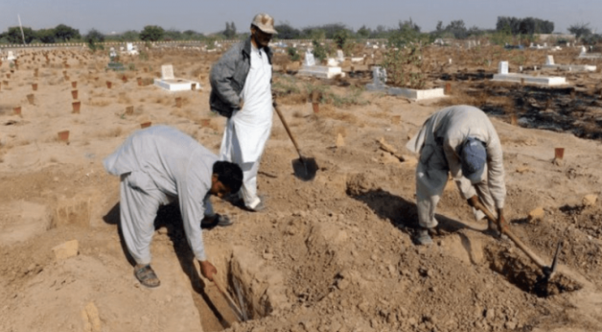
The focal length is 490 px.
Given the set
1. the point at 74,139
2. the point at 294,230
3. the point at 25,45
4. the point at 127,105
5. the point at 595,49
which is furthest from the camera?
the point at 25,45

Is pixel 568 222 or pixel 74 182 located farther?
pixel 74 182

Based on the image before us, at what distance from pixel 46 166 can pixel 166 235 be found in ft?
9.58

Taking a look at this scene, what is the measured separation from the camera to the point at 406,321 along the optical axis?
10.1 ft

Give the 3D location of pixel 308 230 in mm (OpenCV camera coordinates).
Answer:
(59, 533, 4047)

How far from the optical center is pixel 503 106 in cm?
1123

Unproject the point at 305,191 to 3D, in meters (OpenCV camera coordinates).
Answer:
(0.04, 0.26, 5.01)

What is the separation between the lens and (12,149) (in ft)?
23.4

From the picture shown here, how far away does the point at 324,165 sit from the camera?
5.95 metres

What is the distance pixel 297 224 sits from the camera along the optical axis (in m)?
4.12

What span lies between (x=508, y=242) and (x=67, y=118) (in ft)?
27.7

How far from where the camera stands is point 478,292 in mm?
3270

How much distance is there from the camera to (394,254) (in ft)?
12.6

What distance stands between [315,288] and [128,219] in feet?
4.66

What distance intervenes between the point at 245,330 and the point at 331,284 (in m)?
0.70

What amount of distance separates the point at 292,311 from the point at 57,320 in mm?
1485

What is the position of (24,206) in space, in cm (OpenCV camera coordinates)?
(-269, 40, 479)

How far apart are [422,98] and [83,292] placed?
9985 mm

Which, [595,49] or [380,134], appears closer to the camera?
[380,134]

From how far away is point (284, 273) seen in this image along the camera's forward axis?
3.67 metres

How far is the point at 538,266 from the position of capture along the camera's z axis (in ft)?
11.8

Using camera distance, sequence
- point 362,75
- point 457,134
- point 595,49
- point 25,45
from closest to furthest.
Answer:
1. point 457,134
2. point 362,75
3. point 595,49
4. point 25,45

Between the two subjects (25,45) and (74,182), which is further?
(25,45)
